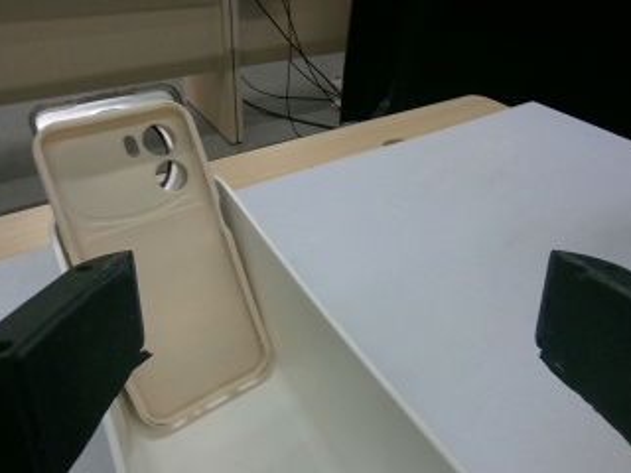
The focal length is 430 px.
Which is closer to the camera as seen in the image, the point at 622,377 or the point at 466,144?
the point at 622,377

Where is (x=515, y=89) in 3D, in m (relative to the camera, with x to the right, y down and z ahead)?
(0.569, -0.419, 1.226)

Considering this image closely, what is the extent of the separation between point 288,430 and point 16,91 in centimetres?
154.8

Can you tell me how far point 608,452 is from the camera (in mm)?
246

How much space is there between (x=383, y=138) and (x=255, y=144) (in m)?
1.34

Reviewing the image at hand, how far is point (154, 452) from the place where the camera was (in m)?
0.23

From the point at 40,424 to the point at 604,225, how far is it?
18.83 inches

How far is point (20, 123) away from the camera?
1.91 metres

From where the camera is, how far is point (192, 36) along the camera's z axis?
4.963 ft

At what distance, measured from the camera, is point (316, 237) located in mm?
374

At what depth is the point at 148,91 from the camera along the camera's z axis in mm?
235

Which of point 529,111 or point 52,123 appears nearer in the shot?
point 52,123

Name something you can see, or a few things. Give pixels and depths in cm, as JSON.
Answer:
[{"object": "beige silicone phone case", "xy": [154, 267], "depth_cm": 23.5}]

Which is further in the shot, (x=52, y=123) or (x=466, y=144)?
(x=466, y=144)

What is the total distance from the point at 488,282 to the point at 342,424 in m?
0.20

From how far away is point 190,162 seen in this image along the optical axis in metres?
0.24

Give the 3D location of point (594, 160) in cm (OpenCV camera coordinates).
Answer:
(33.2, -9.0, 51.4)

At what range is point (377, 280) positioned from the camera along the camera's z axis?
0.34m
